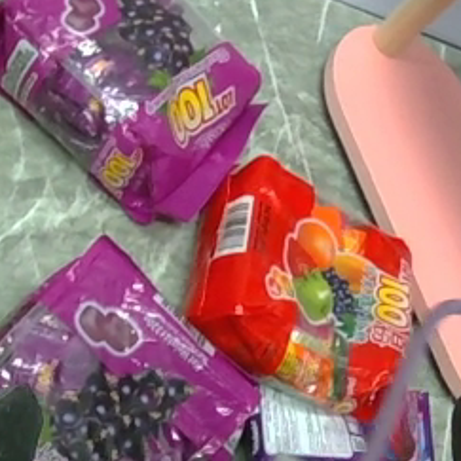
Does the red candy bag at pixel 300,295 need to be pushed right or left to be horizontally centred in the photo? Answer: left
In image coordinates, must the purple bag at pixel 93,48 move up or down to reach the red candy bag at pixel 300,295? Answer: down
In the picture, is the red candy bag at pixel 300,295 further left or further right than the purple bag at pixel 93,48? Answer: right
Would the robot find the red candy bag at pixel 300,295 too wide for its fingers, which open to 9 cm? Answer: yes
